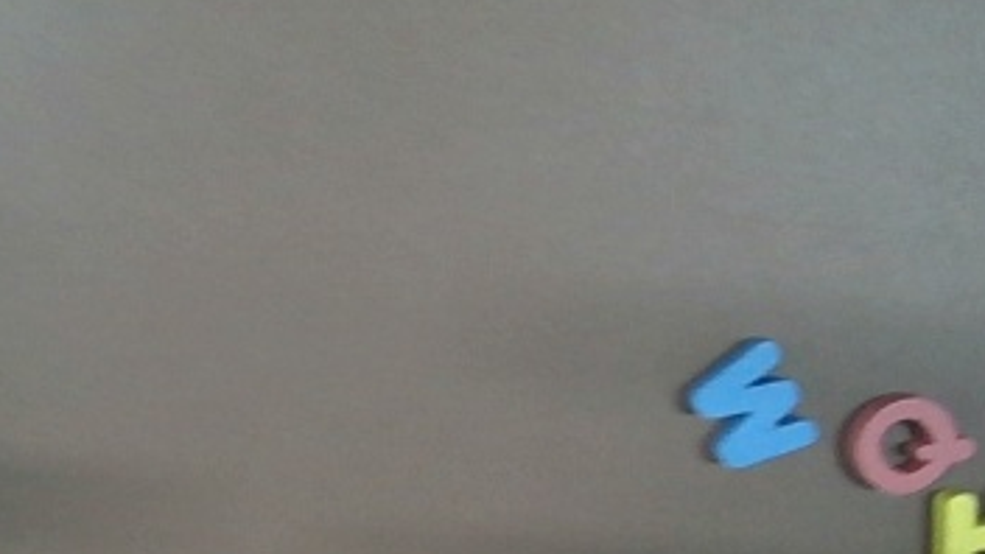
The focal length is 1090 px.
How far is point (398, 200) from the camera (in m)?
0.342
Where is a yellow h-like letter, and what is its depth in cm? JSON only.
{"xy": [964, 535], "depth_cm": 36.0}
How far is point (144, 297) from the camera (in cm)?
34.8
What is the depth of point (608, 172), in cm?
34.1
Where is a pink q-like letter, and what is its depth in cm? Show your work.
Position in the image: (933, 446)
Edge pixels: (858, 475), (945, 409)
Span in pixels = sqrt((945 - 858)^2 + (475 - 409)^2) = 109 px
Physical span: about 3.5 cm
Distance = focal length * physical span / span in pixels = 1090 * 3.5 / 109 = 35.0 cm
